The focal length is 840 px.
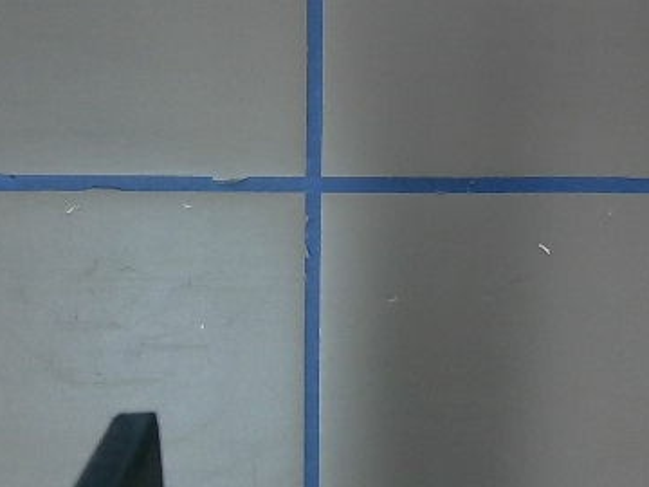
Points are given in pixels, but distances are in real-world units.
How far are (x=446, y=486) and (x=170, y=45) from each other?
1.104 ft

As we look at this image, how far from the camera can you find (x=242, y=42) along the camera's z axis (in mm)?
530

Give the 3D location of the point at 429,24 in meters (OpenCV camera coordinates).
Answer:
(0.066, -0.138, 0.526)

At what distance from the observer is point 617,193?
0.54 meters

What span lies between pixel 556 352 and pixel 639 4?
0.748 ft

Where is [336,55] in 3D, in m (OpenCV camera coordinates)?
(0.007, -0.119, 0.529)

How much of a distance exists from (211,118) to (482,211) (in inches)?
7.18

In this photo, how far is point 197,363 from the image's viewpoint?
0.55 meters

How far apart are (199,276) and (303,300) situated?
69 mm

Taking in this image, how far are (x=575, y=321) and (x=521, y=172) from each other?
0.341ft

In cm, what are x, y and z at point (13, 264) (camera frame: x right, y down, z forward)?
(-20.0, 1.3, 55.0)

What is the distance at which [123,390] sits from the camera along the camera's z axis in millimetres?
558

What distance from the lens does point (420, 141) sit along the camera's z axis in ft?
1.75

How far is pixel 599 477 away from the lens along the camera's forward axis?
557 mm

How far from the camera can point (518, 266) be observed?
1.778 feet

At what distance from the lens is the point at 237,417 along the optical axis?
1.830ft

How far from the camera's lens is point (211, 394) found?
21.90 inches

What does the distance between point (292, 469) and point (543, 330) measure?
188 mm
